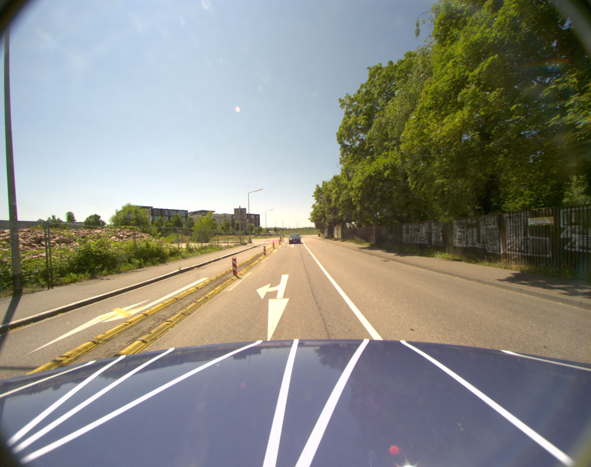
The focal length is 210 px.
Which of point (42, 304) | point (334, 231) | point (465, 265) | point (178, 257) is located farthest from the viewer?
point (334, 231)

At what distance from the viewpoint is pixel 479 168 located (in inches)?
272

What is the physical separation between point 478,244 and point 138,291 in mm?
13089

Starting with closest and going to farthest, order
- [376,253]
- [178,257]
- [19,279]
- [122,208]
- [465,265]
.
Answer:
[19,279] < [465,265] < [178,257] < [376,253] < [122,208]

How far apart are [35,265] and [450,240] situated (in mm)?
17127

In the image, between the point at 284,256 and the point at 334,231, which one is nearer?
the point at 284,256

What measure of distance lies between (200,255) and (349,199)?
12.4m

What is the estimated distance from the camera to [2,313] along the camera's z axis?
4.63 meters

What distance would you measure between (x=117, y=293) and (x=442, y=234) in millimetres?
14093

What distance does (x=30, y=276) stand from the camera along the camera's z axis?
6.31m

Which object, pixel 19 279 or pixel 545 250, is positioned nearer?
pixel 19 279

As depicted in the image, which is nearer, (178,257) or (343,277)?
(343,277)

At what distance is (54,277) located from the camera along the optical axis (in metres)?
6.85

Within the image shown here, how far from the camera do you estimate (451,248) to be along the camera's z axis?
10.4 metres

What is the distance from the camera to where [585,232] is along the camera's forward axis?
5661 millimetres

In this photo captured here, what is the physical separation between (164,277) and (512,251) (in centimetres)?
1320

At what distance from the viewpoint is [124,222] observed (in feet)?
148

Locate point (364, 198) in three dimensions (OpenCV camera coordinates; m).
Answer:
(4.70, -2.57, 14.36)

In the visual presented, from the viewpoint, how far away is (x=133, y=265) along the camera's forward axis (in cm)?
960

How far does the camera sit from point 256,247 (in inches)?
1023

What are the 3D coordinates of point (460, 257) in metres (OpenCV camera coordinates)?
(7.60, 1.02, 9.65)

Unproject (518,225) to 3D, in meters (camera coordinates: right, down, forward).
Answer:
(7.70, -0.37, 7.21)

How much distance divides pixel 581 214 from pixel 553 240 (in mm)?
961
